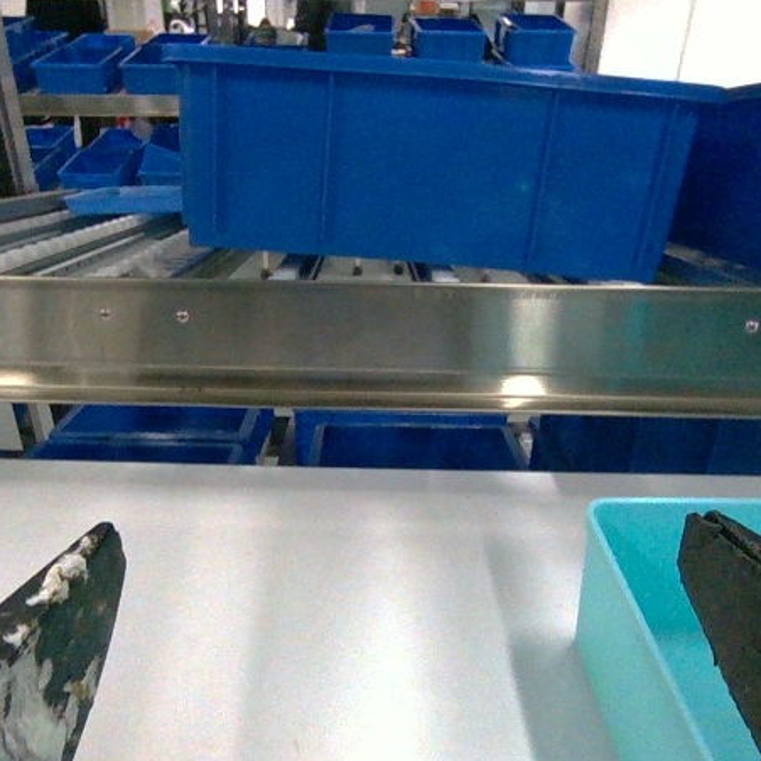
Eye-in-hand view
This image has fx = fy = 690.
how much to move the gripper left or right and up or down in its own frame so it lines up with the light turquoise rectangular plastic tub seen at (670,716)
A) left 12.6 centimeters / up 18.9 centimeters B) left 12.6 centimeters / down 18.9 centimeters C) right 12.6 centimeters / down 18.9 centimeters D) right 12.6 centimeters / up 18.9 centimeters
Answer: C)
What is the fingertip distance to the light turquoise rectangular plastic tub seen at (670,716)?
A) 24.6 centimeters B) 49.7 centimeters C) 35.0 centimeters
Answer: A)
